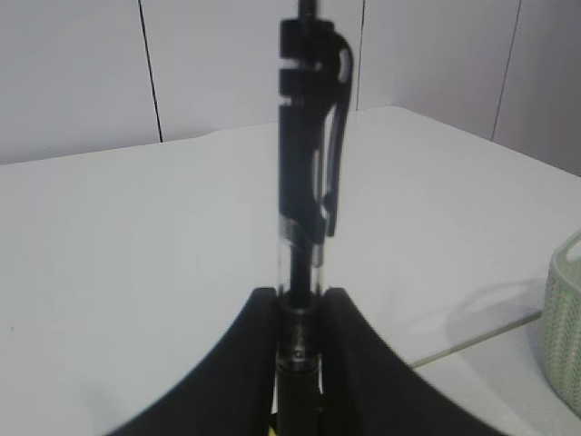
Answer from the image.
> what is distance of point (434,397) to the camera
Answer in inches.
2.8 inches
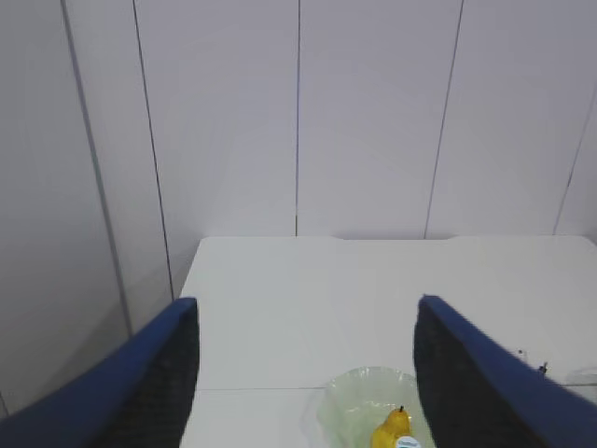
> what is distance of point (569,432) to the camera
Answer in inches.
2.5 inches
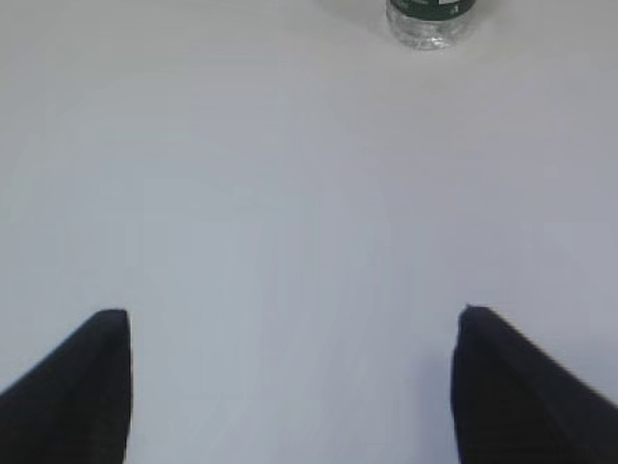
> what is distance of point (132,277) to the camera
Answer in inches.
14.9 inches
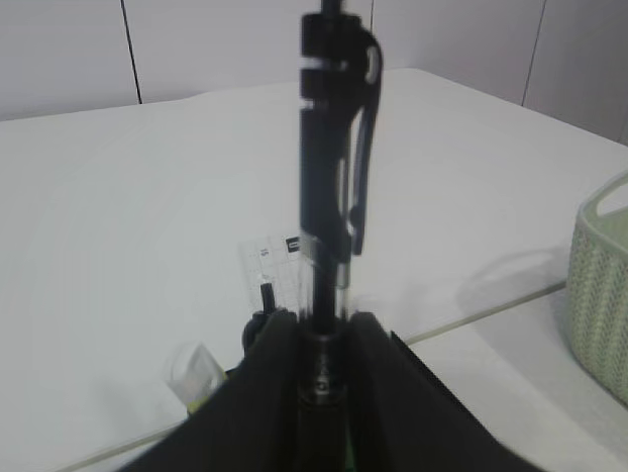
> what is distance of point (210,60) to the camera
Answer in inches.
30.1 inches
